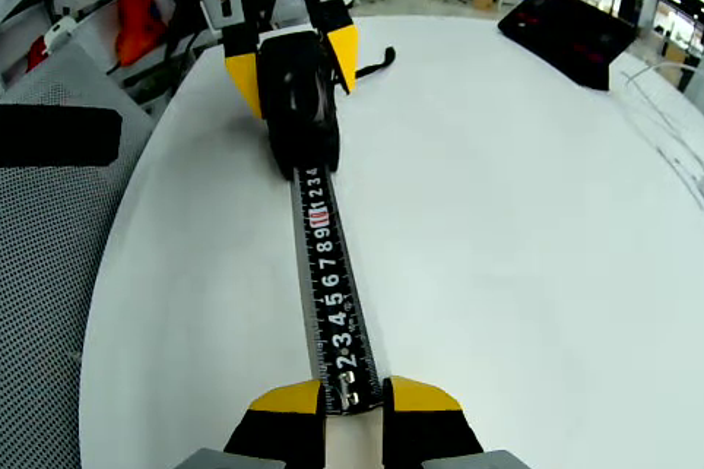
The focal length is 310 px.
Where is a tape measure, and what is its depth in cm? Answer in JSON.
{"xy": [338, 333], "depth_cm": 13.0}
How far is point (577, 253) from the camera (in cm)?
16.1
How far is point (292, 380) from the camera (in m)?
0.13
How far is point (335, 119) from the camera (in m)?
0.19
